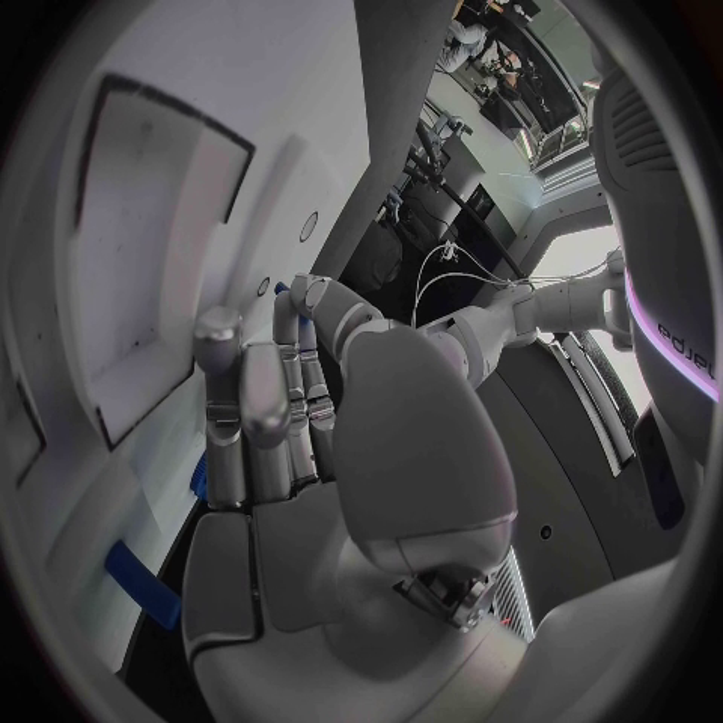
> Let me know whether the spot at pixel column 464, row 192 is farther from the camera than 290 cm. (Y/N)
N.
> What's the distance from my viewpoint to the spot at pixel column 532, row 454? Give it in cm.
122.7 cm.
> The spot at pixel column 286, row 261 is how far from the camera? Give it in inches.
5.3 in.
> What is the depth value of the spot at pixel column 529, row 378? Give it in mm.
1542 mm.
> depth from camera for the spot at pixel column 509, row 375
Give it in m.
1.729 m.
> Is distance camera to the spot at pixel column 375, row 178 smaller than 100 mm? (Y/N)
N.
